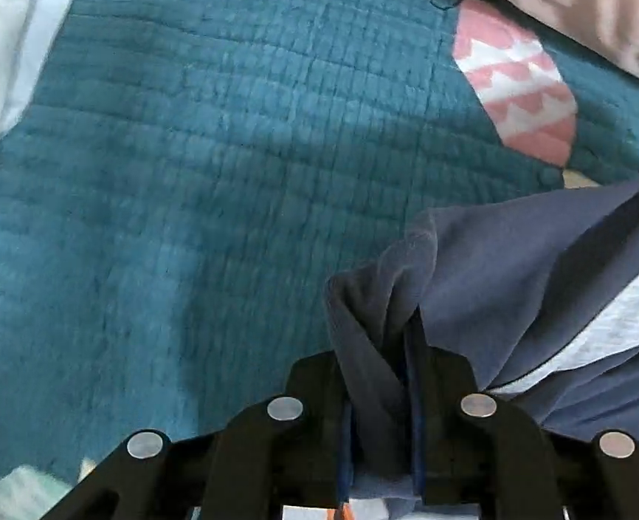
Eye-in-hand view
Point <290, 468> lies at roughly 7.4 cm from the camera.
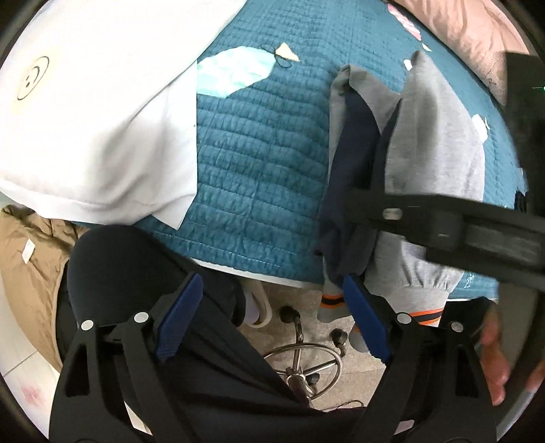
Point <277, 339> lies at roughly 74.8 cm from the camera.
